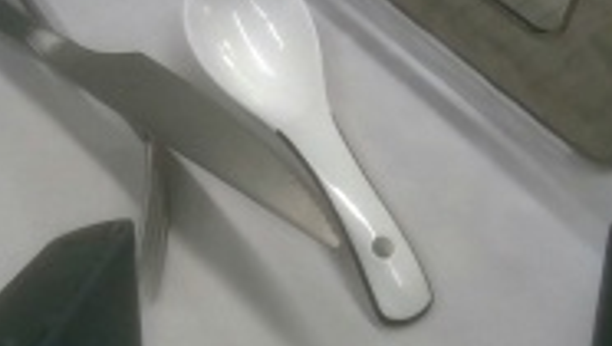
> Find the depth of the spot at (320, 74). Roughly is fine.
9 inches
> Find the depth of the spot at (251, 67). Roughly is fine.
9 inches
> Find the depth of the spot at (195, 60). Roughly is fine.
10 inches
> Find the depth of the spot at (570, 331). Roughly is fine.
8 inches
> Find the depth of the spot at (465, 156). Roughly is fine.
9 inches
> Find the depth of the spot at (4, 196). Roughly is fine.
8 inches
> Quick one: depth of the spot at (60, 156)? Roughly is fine.
9 inches
> How far is the spot at (60, 156) to the spot at (195, 60)? Roughly is fine.
2 inches
